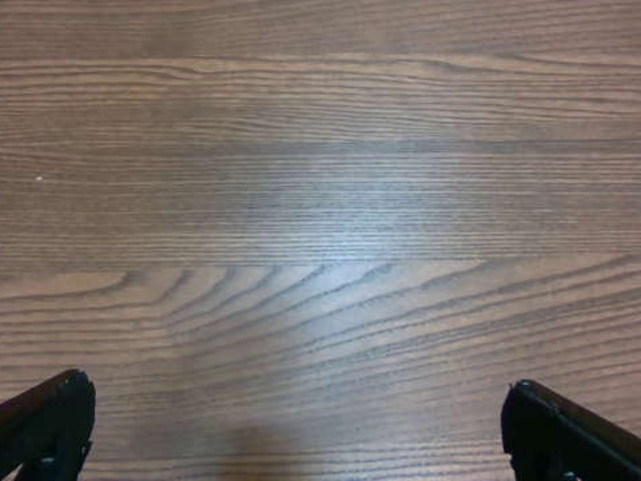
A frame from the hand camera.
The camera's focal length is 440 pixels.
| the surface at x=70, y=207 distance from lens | 29.5cm |
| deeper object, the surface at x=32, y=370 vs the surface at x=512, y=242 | the surface at x=512, y=242 |
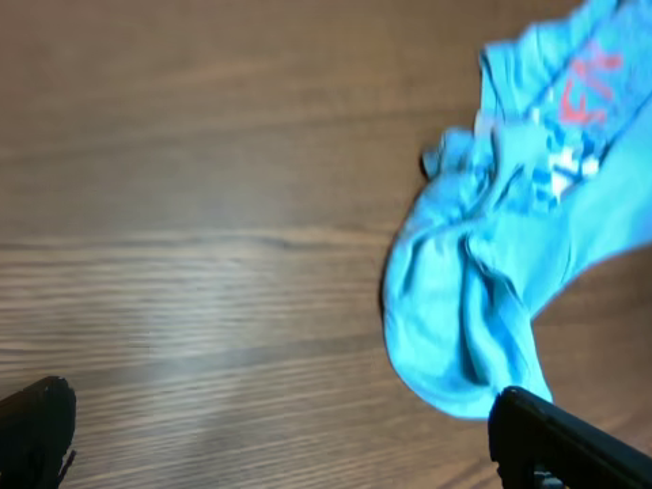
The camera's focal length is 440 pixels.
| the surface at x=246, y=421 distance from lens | 24.3cm |
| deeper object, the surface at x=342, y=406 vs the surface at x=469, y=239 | the surface at x=469, y=239 |
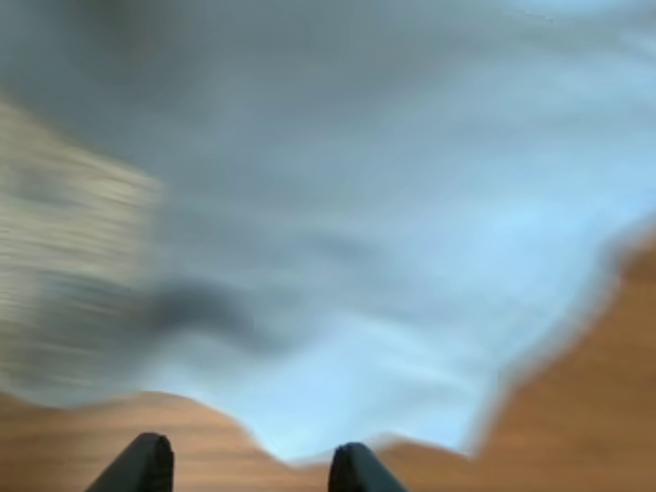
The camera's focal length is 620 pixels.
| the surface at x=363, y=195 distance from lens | 21.5cm |
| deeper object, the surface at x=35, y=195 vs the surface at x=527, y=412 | the surface at x=527, y=412 |
